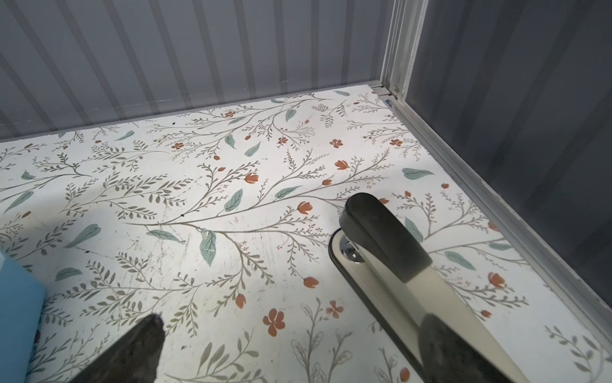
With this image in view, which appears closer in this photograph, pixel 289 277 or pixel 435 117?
pixel 289 277

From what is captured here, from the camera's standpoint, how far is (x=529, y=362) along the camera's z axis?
179 mm

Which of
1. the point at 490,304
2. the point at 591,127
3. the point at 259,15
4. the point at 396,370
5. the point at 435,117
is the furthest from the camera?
the point at 435,117

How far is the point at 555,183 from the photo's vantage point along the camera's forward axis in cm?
26.4

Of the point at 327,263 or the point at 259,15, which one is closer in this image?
the point at 327,263

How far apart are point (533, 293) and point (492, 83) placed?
21.9 centimetres

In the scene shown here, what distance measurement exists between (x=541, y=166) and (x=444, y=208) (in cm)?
10.9

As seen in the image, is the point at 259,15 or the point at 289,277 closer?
the point at 289,277

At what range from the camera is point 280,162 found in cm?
31.4

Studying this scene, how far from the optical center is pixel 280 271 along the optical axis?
22.1 cm

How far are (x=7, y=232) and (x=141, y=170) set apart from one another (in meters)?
0.137

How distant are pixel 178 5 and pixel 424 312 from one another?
0.438m

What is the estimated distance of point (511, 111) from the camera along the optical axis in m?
0.292

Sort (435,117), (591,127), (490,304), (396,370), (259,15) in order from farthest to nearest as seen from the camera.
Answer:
(435,117) > (259,15) > (591,127) > (490,304) > (396,370)

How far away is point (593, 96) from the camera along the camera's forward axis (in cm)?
22.3

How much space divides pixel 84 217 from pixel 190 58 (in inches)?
10.31

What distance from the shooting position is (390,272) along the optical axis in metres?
0.170

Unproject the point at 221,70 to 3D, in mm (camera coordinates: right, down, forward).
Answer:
(-140, -188, 414)

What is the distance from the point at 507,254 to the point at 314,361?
0.181m

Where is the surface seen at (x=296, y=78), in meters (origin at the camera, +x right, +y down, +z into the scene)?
(-0.020, -0.188, 0.453)

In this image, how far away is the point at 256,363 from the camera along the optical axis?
0.177 m

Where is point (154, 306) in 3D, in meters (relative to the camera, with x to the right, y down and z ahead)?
(-0.121, 0.085, 0.202)

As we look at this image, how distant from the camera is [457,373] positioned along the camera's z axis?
0.255ft
